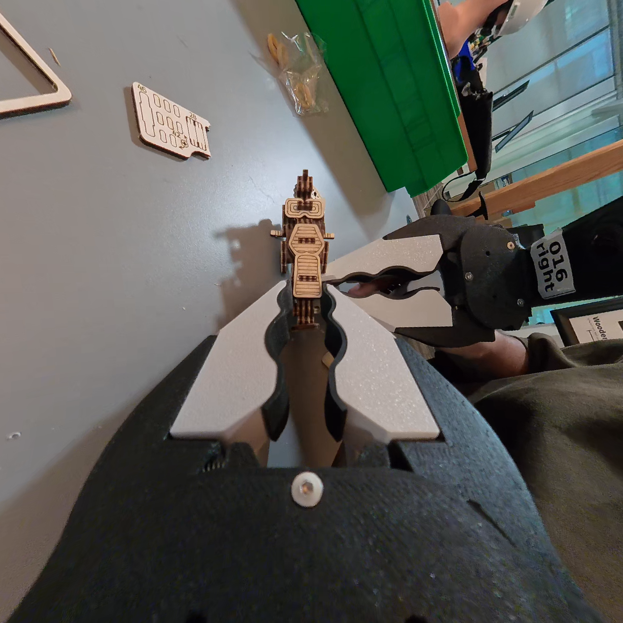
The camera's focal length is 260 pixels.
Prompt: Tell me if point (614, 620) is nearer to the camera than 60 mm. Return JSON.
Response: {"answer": false}

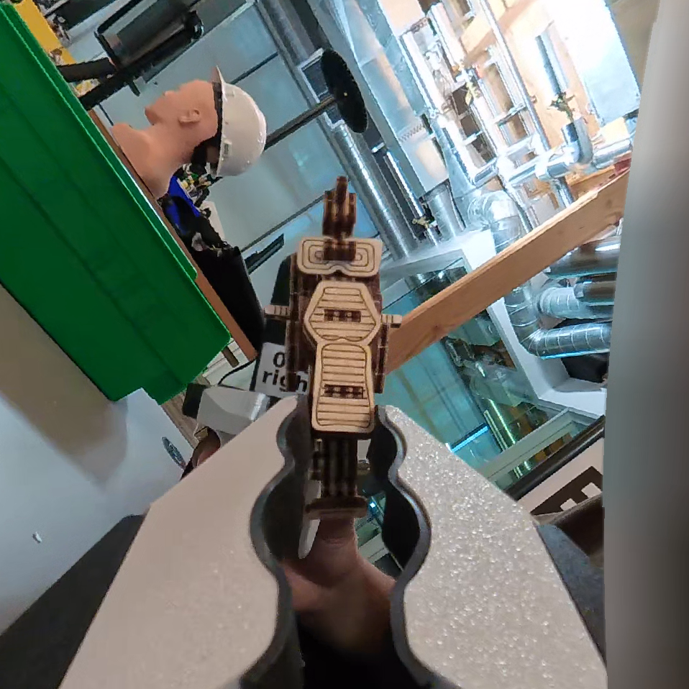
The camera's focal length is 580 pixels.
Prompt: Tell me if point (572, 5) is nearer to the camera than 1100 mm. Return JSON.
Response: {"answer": false}

